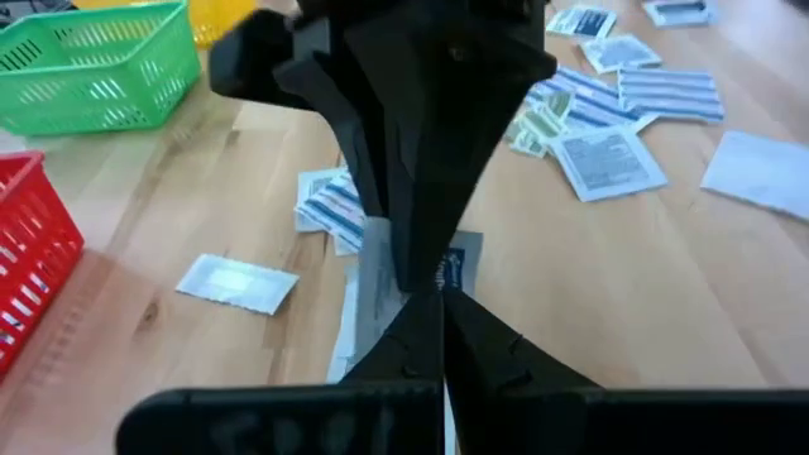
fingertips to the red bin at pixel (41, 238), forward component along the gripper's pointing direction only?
approx. 3.5 inches

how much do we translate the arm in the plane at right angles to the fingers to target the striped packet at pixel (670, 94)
right by 6.4 inches; up by 1.9 inches

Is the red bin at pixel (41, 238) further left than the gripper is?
yes

